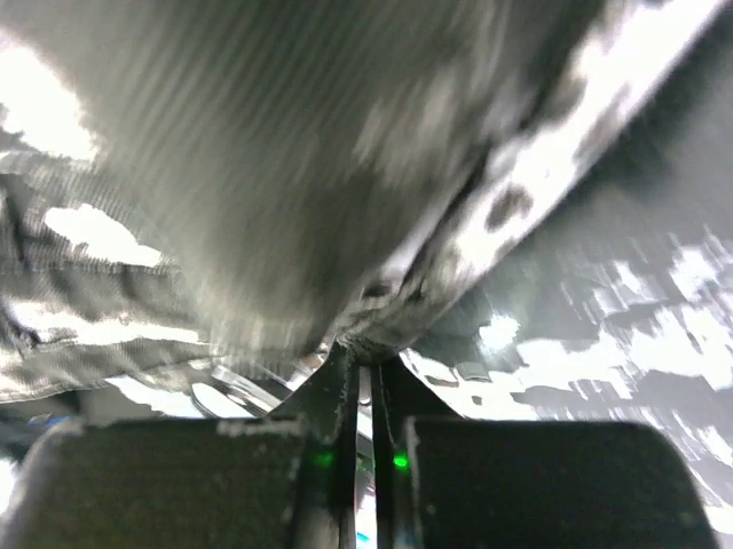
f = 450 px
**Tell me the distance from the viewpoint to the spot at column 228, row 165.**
Depth: 7.6 cm.

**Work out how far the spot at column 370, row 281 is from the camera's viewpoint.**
10.2 cm.

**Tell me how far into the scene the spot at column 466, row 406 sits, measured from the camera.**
19.8 cm, roughly.

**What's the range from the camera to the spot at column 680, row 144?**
I'd estimate 7.4 cm.

